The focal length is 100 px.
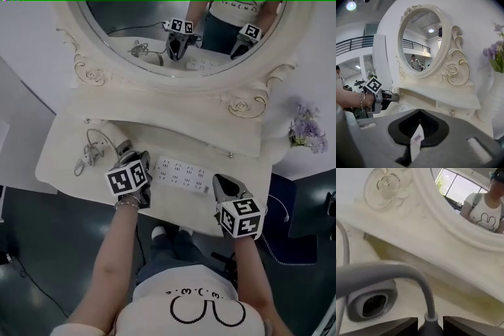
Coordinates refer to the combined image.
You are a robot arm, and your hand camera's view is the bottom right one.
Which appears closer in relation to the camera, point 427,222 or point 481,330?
point 481,330

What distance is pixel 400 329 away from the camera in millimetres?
64

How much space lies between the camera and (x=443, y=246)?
0.910 feet

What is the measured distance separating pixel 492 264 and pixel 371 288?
304mm

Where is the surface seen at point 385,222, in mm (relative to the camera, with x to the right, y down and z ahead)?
(-102, -89, 298)

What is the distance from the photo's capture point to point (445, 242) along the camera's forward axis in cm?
27.5

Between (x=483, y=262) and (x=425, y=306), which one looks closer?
(x=425, y=306)

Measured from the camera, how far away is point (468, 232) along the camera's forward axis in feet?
0.797

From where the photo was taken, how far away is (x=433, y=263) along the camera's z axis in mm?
173

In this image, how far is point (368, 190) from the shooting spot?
27.5 cm

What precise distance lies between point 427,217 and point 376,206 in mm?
154

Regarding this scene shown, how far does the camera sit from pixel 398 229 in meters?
0.295

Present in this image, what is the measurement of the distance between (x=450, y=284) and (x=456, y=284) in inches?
0.74

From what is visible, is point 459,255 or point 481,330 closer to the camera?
point 481,330

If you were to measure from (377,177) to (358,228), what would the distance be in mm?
199

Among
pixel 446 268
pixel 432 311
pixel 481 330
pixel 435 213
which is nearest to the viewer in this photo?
pixel 481 330

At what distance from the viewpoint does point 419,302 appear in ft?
0.622

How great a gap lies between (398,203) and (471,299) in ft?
1.161

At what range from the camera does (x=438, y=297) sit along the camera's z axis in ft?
0.730

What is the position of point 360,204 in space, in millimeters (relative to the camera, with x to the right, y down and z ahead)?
(-188, -154, 296)

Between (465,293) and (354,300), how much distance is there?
0.970 ft

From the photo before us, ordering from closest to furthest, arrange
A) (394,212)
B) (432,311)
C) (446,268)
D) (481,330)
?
(481,330), (432,311), (446,268), (394,212)

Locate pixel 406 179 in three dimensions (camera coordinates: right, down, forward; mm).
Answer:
(-38, -197, 254)
